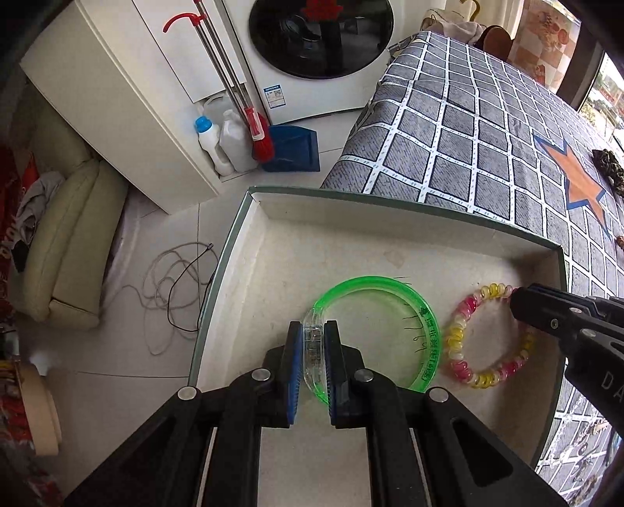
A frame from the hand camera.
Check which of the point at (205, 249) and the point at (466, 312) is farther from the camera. The point at (205, 249)
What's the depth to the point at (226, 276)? 12.8 cm
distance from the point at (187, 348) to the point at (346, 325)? 78.9 cm
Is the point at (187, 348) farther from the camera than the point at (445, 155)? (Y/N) Y
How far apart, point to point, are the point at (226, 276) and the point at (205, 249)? 79.1 cm
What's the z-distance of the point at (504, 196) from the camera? 14.9 cm
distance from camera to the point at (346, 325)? 13.4 cm
